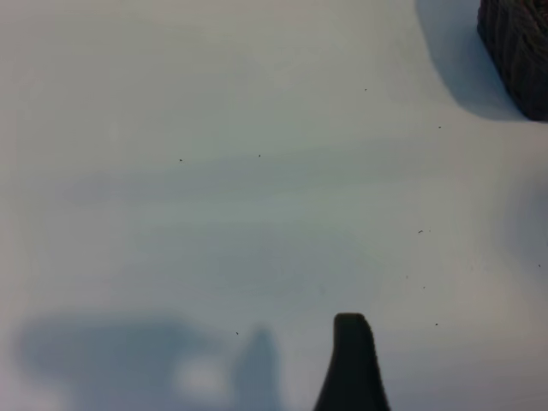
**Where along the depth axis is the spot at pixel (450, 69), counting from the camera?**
about 419 millimeters

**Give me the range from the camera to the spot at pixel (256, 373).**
about 290 millimeters

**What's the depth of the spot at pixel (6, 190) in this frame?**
about 349 millimeters

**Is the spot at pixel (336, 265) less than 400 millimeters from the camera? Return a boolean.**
true

